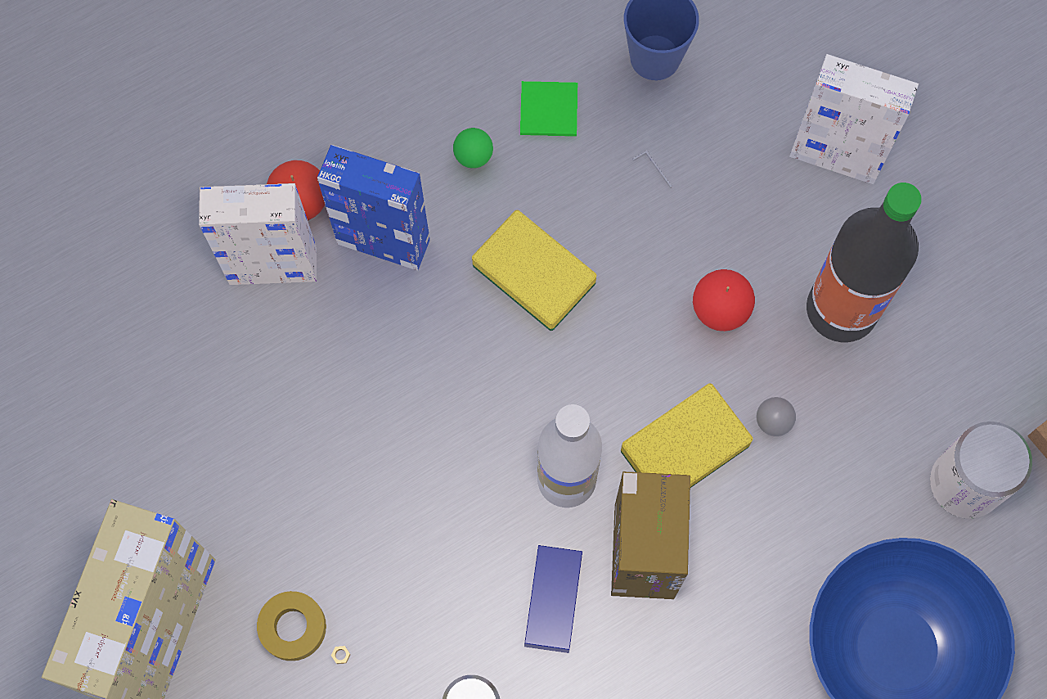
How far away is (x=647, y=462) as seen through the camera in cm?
168.1

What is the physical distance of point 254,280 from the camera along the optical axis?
175.8 centimetres

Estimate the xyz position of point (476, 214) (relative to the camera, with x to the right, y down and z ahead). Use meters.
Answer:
(-0.050, -0.143, 1.792)

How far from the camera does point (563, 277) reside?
1.743 metres

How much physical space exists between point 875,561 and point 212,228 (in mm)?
719

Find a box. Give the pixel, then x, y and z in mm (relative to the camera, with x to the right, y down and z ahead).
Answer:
(258, 233), at (-256, -112, 1631)

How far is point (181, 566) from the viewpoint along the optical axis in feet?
5.110

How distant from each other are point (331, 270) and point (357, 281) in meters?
0.030

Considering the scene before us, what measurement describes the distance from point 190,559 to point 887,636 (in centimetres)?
68.1

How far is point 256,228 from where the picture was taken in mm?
1619

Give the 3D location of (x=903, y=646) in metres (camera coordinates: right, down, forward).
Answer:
(0.373, 0.291, 1.653)

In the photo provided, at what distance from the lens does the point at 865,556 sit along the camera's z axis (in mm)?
1632

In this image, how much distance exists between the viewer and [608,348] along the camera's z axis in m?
1.748

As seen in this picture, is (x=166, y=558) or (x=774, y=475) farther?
(x=774, y=475)

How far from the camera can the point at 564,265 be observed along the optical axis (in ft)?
5.731

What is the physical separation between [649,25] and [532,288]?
329 mm

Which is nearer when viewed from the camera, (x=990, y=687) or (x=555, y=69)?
(x=990, y=687)

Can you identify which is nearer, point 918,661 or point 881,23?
point 918,661
